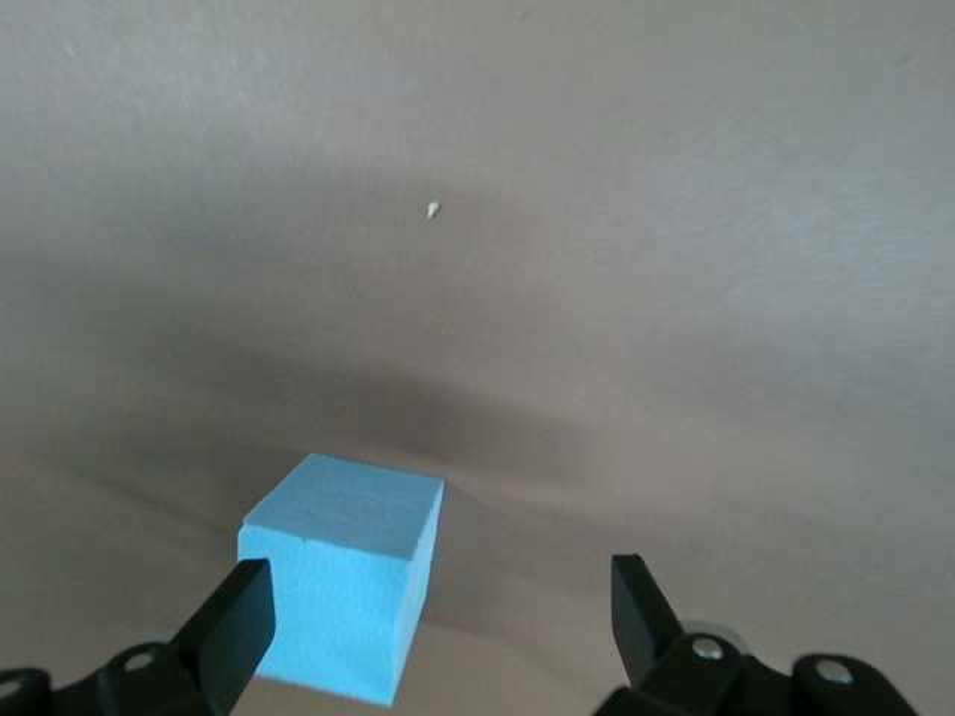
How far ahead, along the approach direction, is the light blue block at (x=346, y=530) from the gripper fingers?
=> Approximately 2.5 centimeters.
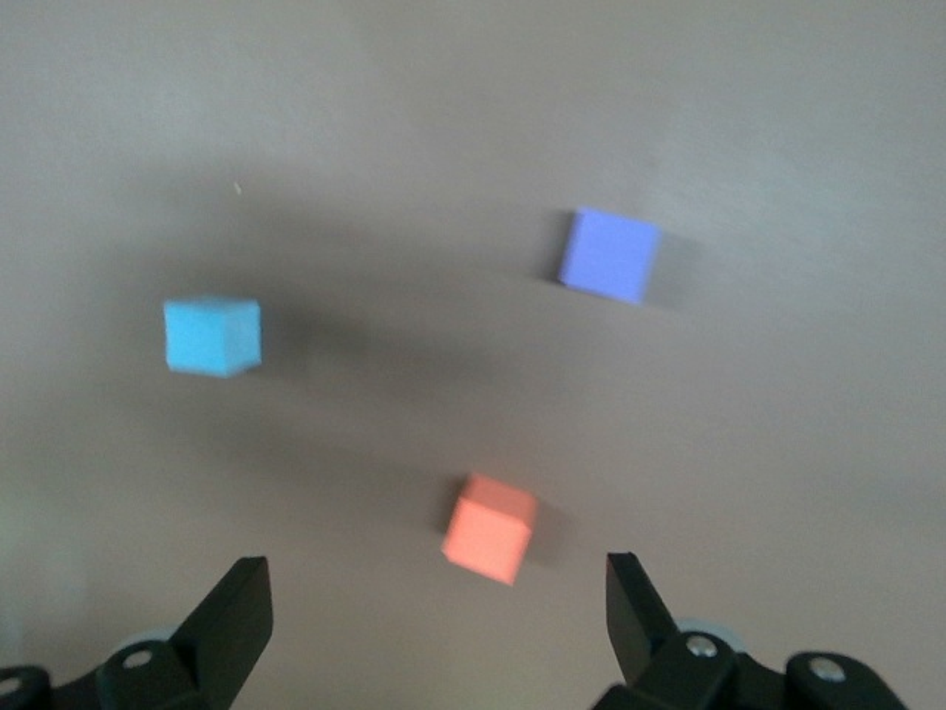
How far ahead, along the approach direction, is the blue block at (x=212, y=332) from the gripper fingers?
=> Approximately 35.8 centimeters.
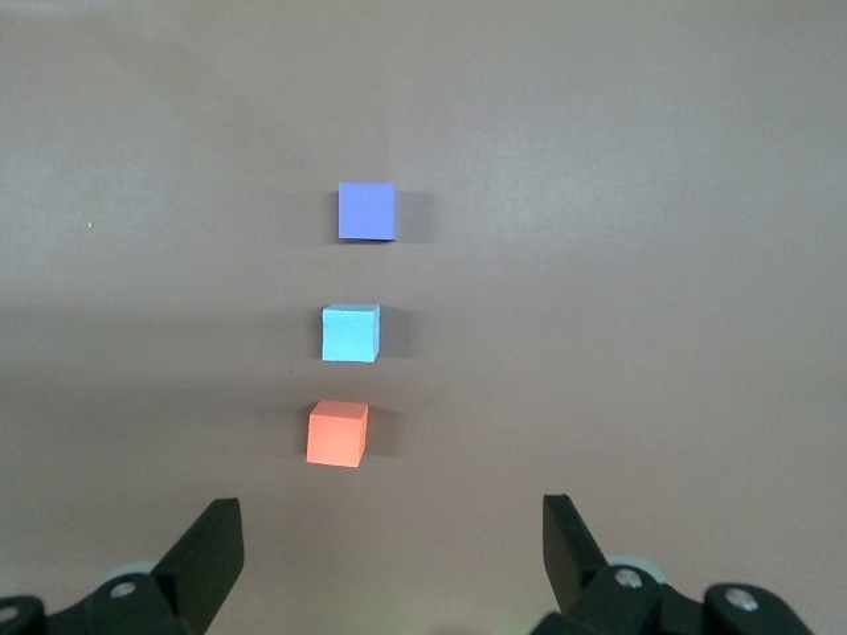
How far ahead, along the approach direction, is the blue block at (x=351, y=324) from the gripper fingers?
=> Approximately 41.5 centimeters.
